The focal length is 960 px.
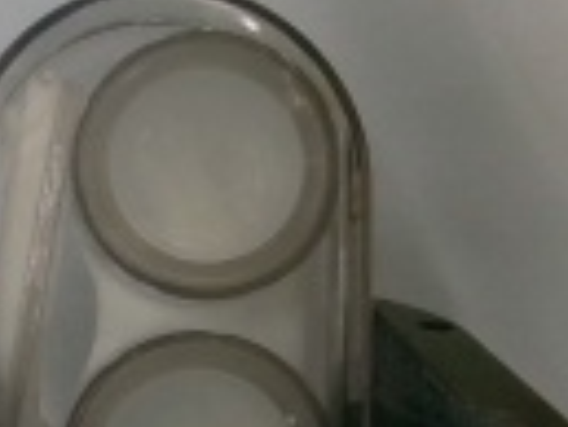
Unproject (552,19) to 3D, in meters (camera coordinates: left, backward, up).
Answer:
(-0.044, -0.182, 0.032)

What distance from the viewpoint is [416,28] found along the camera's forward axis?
0.581ft

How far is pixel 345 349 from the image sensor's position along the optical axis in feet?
0.265

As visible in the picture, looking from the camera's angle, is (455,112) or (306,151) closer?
(306,151)

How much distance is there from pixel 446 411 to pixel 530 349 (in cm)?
9.5

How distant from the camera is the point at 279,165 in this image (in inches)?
3.16

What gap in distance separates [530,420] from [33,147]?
0.045 m

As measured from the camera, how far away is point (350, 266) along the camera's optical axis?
0.266 feet

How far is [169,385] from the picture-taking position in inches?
2.99

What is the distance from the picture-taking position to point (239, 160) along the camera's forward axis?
0.080 metres

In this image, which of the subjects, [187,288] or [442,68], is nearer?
[187,288]

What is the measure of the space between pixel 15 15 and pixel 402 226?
0.075 metres

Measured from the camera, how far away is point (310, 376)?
0.263 feet

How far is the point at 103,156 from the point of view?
0.078 metres

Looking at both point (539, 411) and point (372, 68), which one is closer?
point (539, 411)

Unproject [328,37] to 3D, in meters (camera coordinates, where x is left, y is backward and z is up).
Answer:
(-0.006, -0.174, 0.030)

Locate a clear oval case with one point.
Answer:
(160,314)
